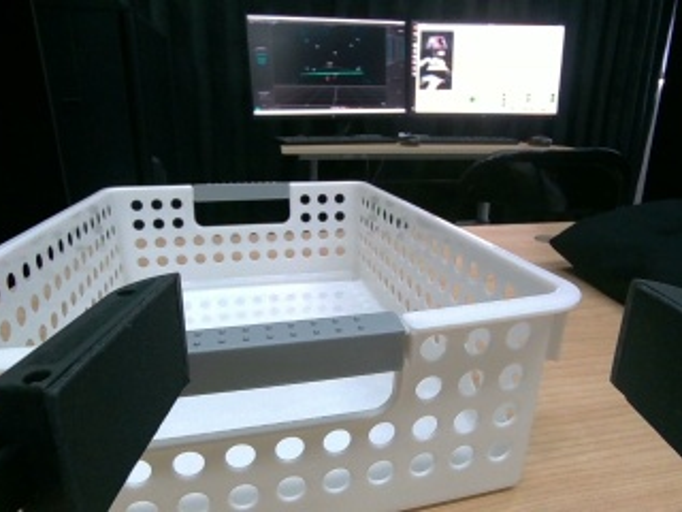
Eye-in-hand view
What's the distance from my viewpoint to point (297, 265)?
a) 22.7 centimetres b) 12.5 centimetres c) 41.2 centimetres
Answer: c) 41.2 centimetres
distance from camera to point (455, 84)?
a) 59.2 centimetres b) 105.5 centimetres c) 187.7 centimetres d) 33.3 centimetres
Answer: c) 187.7 centimetres
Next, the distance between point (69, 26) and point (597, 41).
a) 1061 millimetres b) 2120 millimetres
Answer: b) 2120 millimetres
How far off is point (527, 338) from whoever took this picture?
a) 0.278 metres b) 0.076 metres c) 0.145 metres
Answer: c) 0.145 metres
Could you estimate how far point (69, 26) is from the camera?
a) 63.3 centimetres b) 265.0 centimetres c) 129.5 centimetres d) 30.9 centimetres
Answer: c) 129.5 centimetres
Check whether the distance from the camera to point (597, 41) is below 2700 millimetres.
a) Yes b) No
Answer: a) Yes
